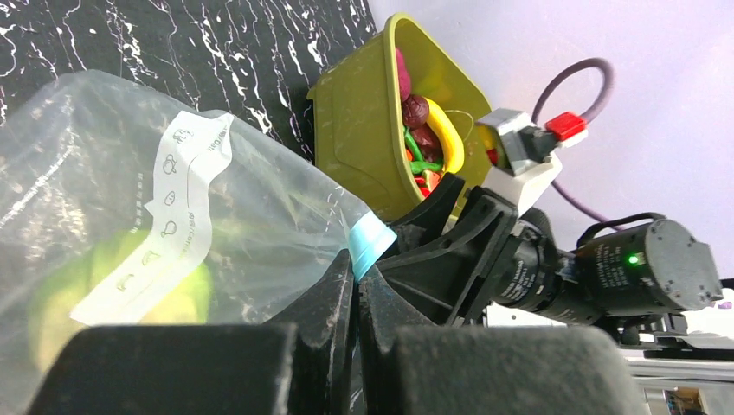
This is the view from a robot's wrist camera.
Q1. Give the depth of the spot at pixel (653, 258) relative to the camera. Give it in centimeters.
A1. About 21.9 centimeters

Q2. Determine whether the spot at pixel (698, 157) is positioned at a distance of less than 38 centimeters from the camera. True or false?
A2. False

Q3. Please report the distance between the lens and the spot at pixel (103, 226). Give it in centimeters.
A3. About 30.3 centimeters

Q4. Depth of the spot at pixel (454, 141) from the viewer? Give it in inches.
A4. About 26.9 inches

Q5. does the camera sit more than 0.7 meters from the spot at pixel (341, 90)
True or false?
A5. False

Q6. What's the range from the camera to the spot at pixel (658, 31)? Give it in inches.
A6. About 22.8 inches

